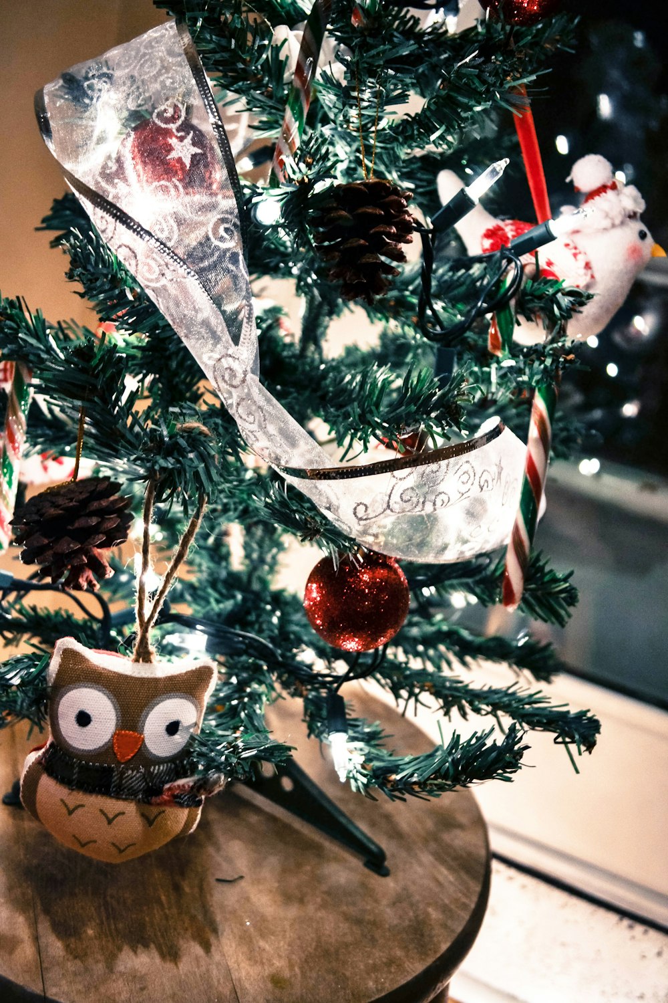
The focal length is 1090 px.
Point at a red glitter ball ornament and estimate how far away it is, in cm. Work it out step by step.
Position in the image: (357, 601)
Edge pixels: (306, 611), (409, 590)
Size in the image = sqrt((409 - 306)^2 + (611 - 590)^2) = 105 px
Physical size: about 4.9 cm
Distance = focal length * physical size / size in the image = 1090 * 4.9 / 105 = 50.9 cm
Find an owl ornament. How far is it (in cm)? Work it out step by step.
Position in the image: (117, 752)
Edge pixels: (99, 858), (133, 662)
Size in the image = sqrt((133 - 99)^2 + (858 - 662)^2) = 199 px
Physical size: about 8.8 cm
Distance = focal length * physical size / size in the image = 1090 * 8.8 / 199 = 48.2 cm
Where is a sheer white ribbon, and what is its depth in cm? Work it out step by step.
Position in the image: (208, 303)
Edge pixels: (72, 70), (453, 560)
Size in the image = sqrt((453 - 72)^2 + (560 - 70)^2) = 621 px
Physical size: about 25.7 cm
Distance = focal length * physical size / size in the image = 1090 * 25.7 / 621 = 45.1 cm
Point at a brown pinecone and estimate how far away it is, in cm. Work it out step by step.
Position in the image: (363, 236)
Edge pixels: (353, 299), (373, 178)
Size in the image = sqrt((373 - 353)^2 + (299 - 178)^2) = 123 px
Physical size: about 5.0 cm
Distance = focal length * physical size / size in the image = 1090 * 5.0 / 123 = 44.3 cm
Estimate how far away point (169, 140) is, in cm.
45.2
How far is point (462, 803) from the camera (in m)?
0.652
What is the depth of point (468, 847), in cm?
60.9
